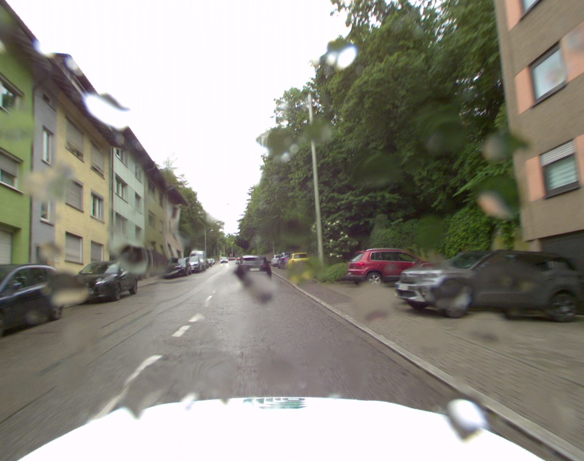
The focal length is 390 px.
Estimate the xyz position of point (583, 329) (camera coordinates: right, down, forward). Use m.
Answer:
(5.81, 1.98, 8.01)

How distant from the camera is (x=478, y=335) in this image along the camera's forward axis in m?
6.84

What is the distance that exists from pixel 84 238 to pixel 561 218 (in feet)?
66.5

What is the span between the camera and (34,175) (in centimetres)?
1524

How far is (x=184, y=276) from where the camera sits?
32281 mm

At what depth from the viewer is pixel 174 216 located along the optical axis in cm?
4567

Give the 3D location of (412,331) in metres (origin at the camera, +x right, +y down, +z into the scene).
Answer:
(2.21, 1.86, 7.22)

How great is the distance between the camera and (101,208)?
22.8 m

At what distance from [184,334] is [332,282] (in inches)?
484

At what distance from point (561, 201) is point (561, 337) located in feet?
17.4

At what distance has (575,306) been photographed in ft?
30.1

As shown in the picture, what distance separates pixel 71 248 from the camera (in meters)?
18.5

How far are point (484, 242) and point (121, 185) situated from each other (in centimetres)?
2285

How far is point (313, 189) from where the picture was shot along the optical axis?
22.3 m

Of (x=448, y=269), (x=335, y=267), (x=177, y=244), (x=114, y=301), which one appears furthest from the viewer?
(x=177, y=244)

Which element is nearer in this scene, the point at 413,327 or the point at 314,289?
the point at 413,327

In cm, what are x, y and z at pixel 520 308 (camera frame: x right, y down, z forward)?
(518, 178, 906)

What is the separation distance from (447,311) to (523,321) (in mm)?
2067

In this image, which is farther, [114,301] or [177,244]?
[177,244]

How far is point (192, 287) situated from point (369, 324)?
13504 mm

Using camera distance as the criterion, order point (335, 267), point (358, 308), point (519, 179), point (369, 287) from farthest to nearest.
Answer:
1. point (335, 267)
2. point (369, 287)
3. point (519, 179)
4. point (358, 308)

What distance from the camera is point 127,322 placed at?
900 cm

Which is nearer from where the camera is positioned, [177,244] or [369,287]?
[369,287]
